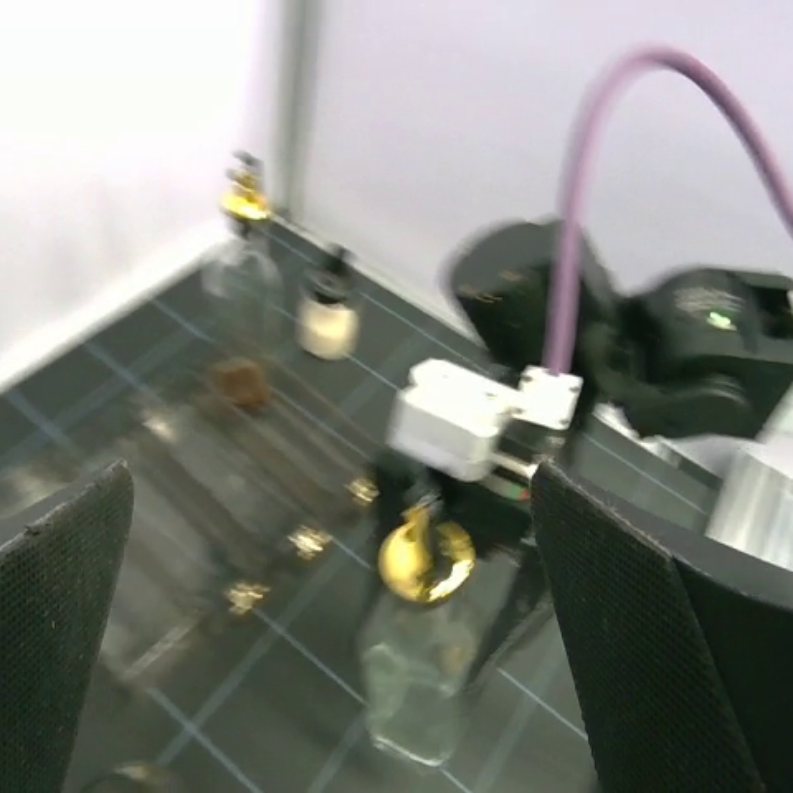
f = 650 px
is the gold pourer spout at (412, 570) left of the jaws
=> No.
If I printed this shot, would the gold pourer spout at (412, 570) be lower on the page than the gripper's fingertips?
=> Yes.
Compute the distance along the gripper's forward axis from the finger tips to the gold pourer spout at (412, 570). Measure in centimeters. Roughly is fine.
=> 4 cm.
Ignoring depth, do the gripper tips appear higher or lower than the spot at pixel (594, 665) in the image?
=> Higher.
